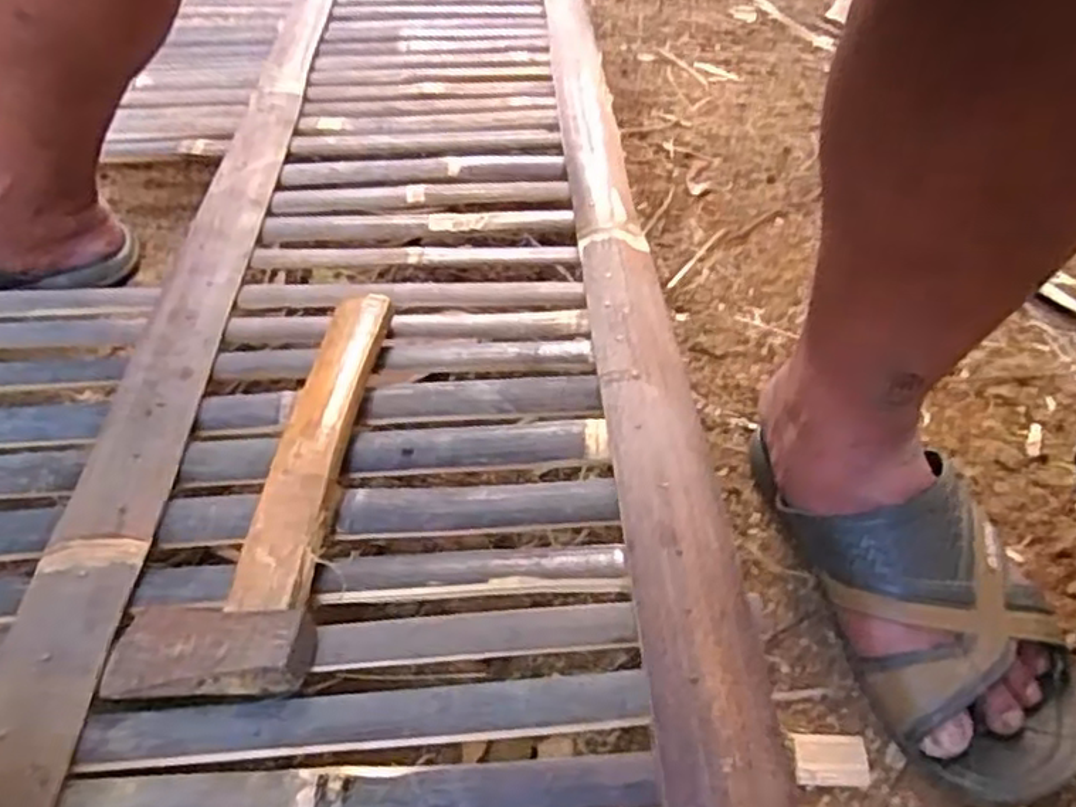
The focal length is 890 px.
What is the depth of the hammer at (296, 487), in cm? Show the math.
Opposite edges: (381, 294), (109, 702)
True size across the line of sight ≈ 26.1 cm
Size in pixels = √((381 - 109)² + (702 - 294)²) = 490 px
Distance = focal length × true size / size in pixels = 890 × 26.1 / 490 = 47.4 cm
